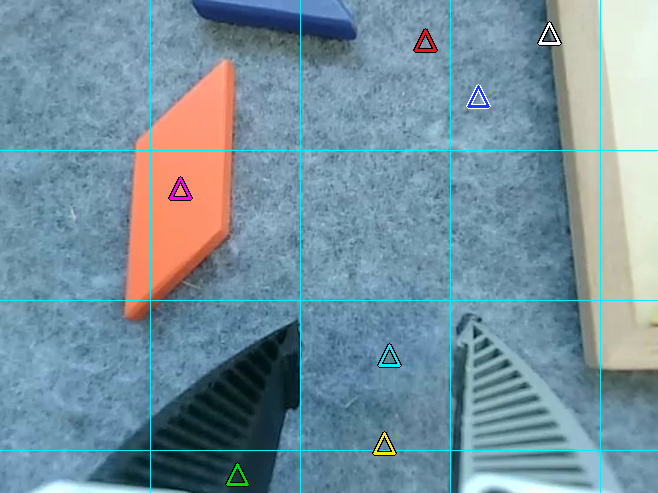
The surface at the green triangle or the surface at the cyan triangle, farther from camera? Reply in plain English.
the surface at the cyan triangle
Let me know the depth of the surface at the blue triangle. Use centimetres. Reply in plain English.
Maybe 14.4 cm.
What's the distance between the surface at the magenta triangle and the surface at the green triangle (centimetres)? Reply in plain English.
I'd say 8.1 cm.
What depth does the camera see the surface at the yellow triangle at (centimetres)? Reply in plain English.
The depth is 13.1 cm.
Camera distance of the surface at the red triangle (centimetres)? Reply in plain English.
It's roughly 14.8 cm from the lens.
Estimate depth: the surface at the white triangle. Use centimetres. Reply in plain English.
That's 14.4 cm.
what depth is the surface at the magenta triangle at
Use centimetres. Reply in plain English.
Depth: 14.0 cm.
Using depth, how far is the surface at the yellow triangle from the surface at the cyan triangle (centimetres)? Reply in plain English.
Looks like 2.1 cm.
